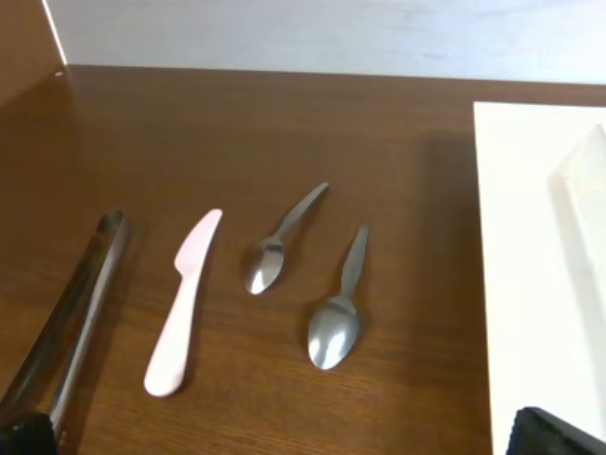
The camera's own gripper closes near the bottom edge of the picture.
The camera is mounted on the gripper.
How far forward of the tool tip is the large metal spoon at pixel (333,327), along the tool axis in millimeters?
Answer: The approach-axis offset between the TCP and the large metal spoon at pixel (333,327) is 160 mm.
The gripper tips — how far from the pink plastic knife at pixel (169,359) in millimeters?
Answer: The Euclidean distance from the gripper fingertips to the pink plastic knife is 194 mm.
left or right of the gripper, the large metal spoon at pixel (333,327)?
Answer: The lateral correction needed for the large metal spoon at pixel (333,327) is to the right.
